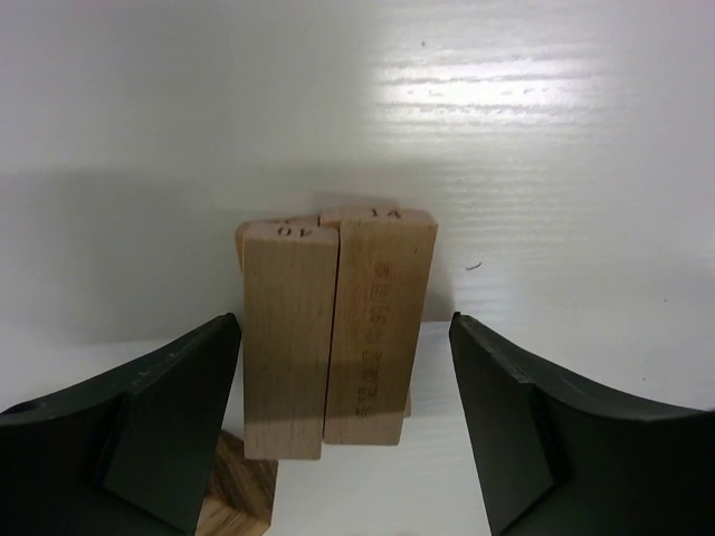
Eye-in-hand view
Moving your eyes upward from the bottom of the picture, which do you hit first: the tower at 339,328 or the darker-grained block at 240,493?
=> The darker-grained block.
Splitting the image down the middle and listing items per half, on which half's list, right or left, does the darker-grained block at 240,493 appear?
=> Left.
